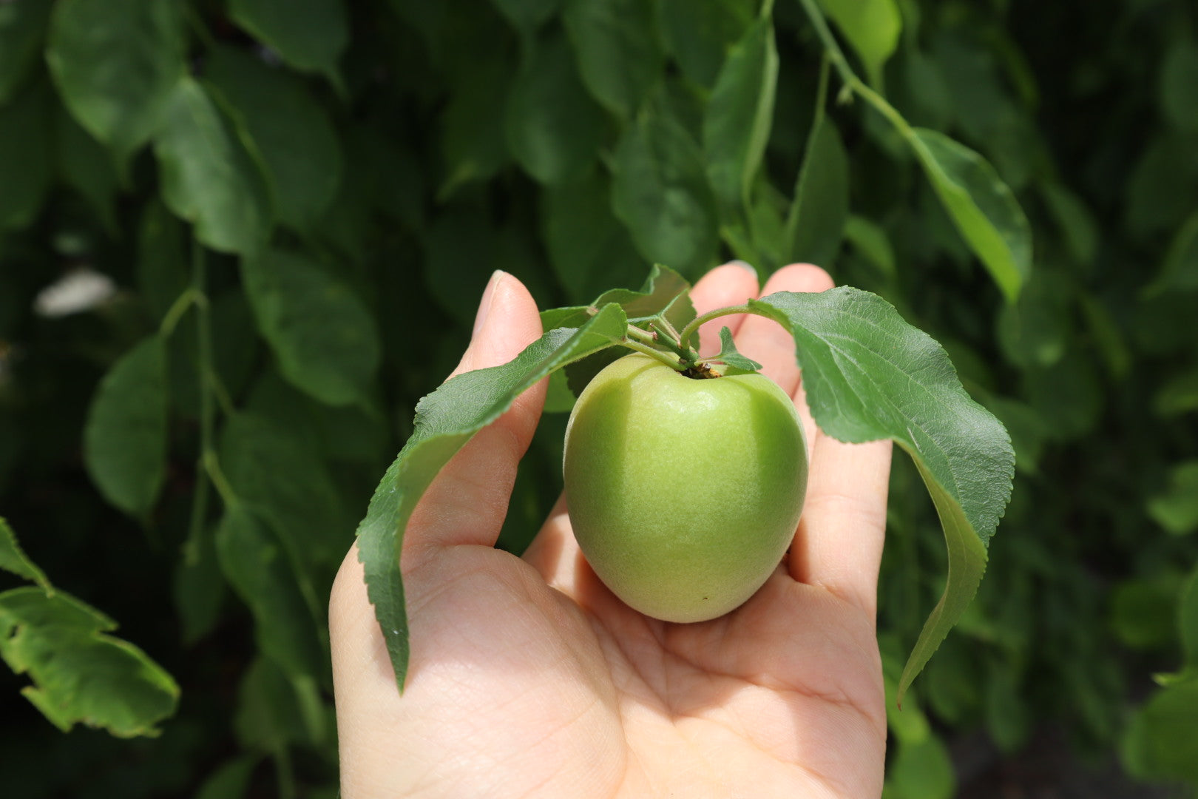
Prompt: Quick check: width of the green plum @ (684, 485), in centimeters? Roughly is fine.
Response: roughly 4 cm

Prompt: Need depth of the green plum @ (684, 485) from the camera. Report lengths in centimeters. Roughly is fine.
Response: roughly 20 cm

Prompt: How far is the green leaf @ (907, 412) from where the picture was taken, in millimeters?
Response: roughly 177 mm

